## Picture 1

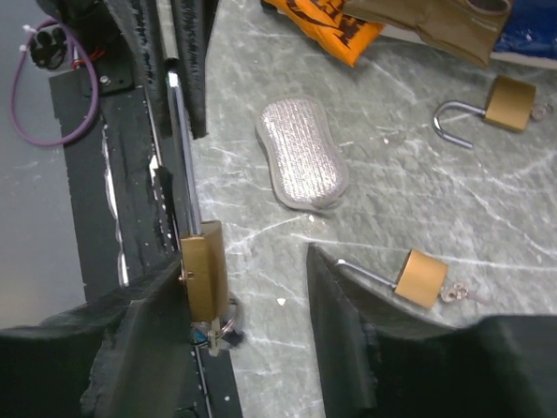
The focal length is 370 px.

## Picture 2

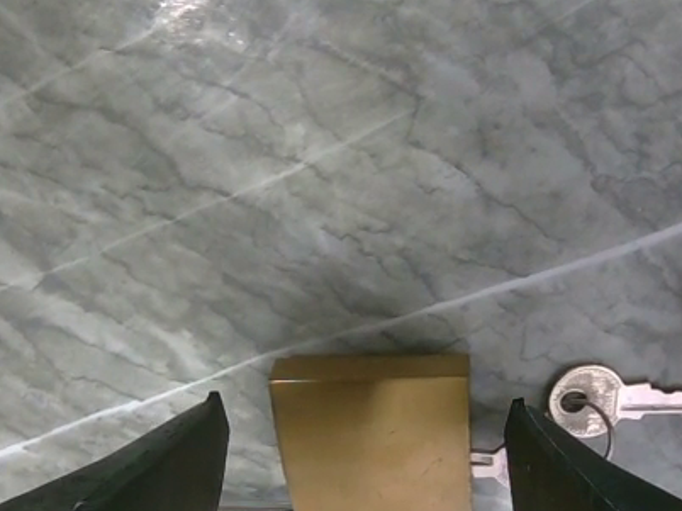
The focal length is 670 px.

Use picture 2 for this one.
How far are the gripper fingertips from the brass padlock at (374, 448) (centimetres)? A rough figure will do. 1 centimetre.
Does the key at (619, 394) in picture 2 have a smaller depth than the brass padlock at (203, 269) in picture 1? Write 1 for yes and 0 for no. 0
